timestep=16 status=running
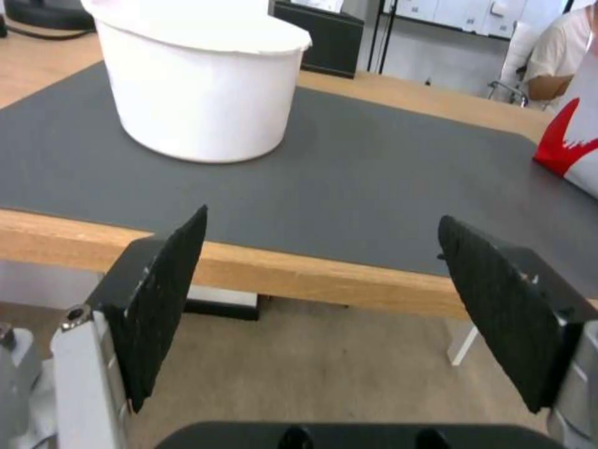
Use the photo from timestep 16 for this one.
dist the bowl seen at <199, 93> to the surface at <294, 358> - 936mm
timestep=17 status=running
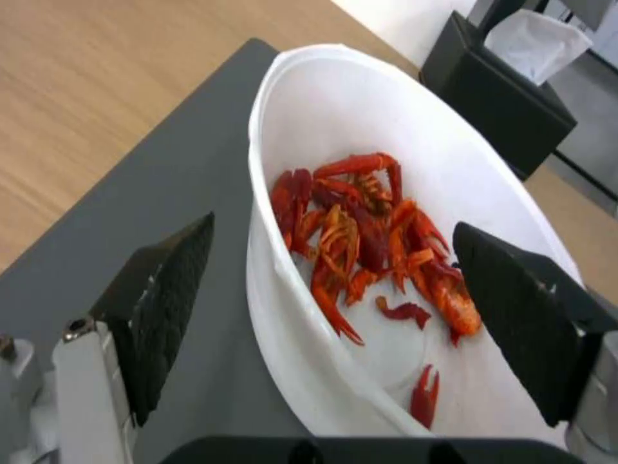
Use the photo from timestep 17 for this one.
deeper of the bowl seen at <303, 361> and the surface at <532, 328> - The bowl seen at <303, 361>
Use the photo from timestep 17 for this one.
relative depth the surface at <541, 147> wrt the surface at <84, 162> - 273mm
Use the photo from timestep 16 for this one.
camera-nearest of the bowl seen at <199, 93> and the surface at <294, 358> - The bowl seen at <199, 93>
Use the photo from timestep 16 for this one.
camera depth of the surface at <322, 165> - 357mm
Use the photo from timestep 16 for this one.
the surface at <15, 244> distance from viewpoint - 216mm
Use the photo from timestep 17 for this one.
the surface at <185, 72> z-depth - 305mm
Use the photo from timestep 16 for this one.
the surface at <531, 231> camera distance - 338mm
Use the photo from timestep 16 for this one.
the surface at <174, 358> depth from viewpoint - 1021mm
